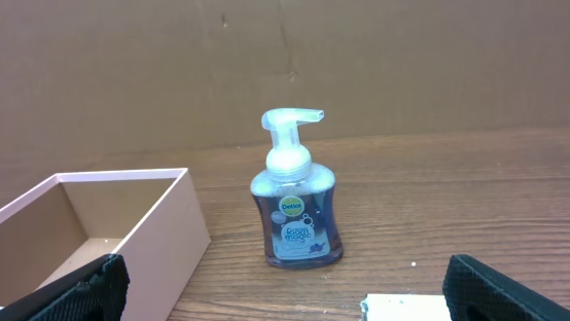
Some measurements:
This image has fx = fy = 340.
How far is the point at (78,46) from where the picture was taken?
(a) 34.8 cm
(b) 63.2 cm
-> (b) 63.2 cm
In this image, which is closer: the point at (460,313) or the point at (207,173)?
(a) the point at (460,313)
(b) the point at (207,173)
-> (a) the point at (460,313)
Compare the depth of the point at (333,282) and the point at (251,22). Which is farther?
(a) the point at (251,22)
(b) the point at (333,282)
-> (a) the point at (251,22)
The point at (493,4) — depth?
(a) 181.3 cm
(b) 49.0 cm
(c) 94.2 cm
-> (b) 49.0 cm
